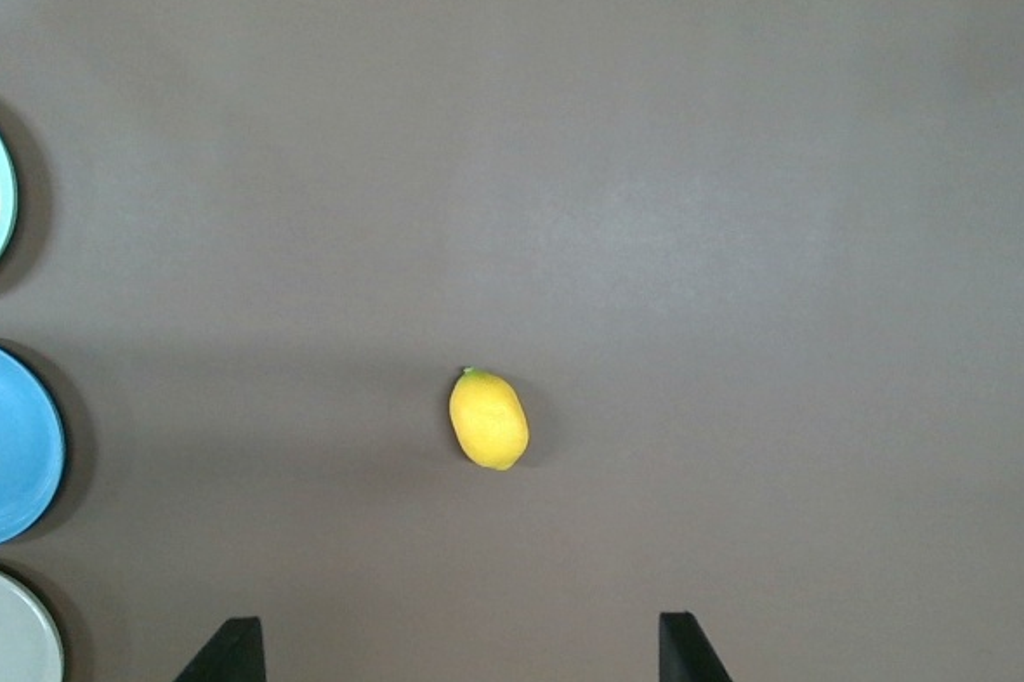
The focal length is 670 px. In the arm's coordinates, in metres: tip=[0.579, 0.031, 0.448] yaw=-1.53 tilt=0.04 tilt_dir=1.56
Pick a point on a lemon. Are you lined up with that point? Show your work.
Lemon: pixel (486, 410)
Spot straight below the gripper: (507, 396)
Gap right in the image ≈ -0.017 m
Gap up in the image ≈ -0.010 m
Image right, in the arm's axes = (cos(yaw), sin(yaw)) = (cos(-1.53), sin(-1.53)) = (0.041, -0.999)
Image up, in the arm's axes = (-sin(yaw), cos(yaw)) = (0.999, 0.041)
Move = gap right × image right + gap up × image up = -0.017 × (0.041, -0.999) + (-0.010) × (0.999, 0.041) = (-0.011, 0.017) m
Goal = tip + move = (0.579, 0.031) + (-0.011, 0.017) = (0.568, 0.048) m
Length of the move = √((-0.011)² + 0.017²) = 0.02025 m
Lined up (within 0.02 m)? 0.02025 ≥ 0.02, so no
